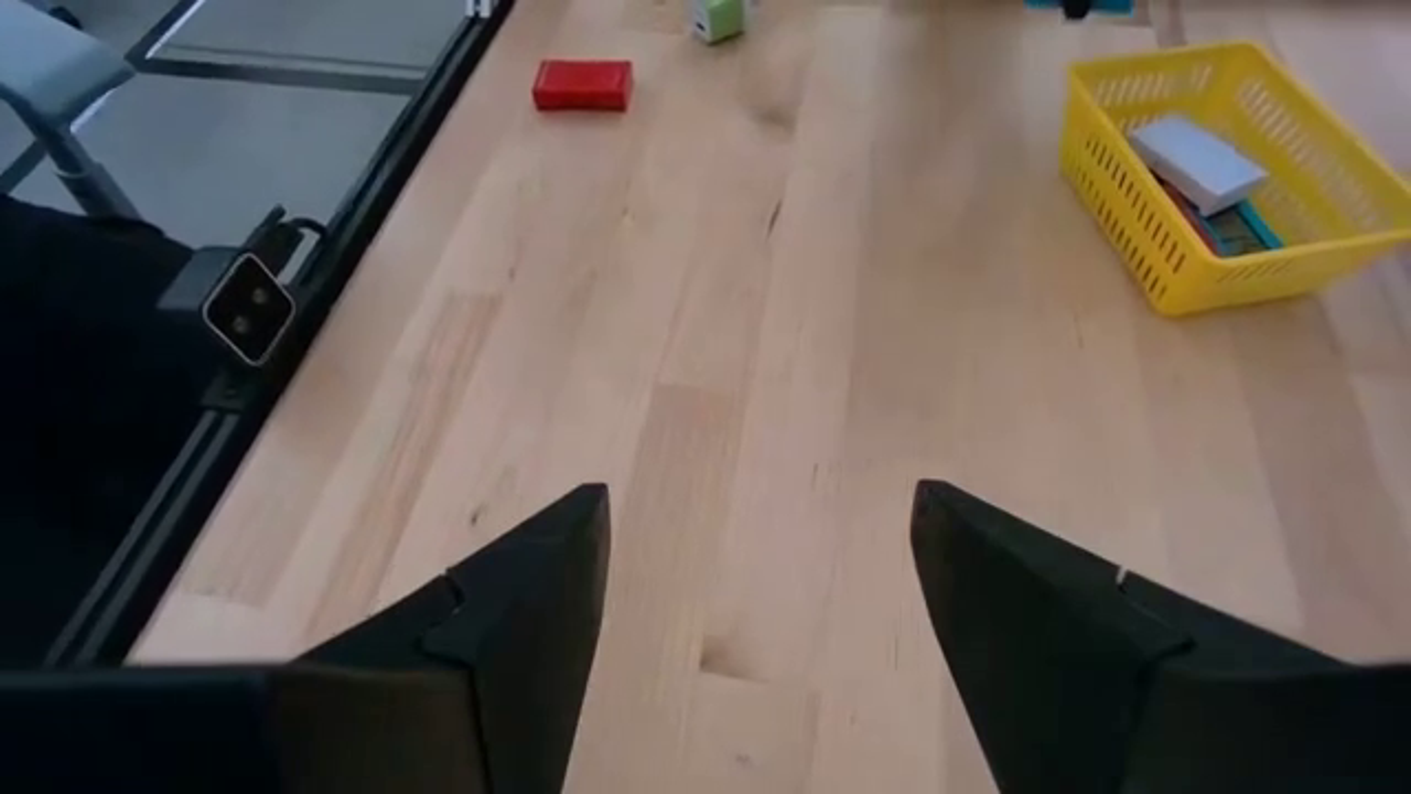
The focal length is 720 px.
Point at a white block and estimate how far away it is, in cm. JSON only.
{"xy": [1187, 155], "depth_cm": 38.2}
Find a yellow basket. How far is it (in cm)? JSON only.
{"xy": [1330, 199], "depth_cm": 36.3}
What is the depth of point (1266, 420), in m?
0.330
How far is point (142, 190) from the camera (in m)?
1.716
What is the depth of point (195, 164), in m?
1.765
